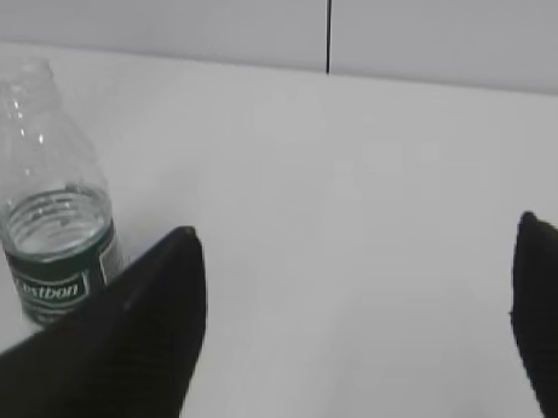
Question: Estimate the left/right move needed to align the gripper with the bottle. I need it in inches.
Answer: left: 6.0 inches

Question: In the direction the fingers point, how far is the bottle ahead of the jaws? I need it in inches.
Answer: ~6.5 inches

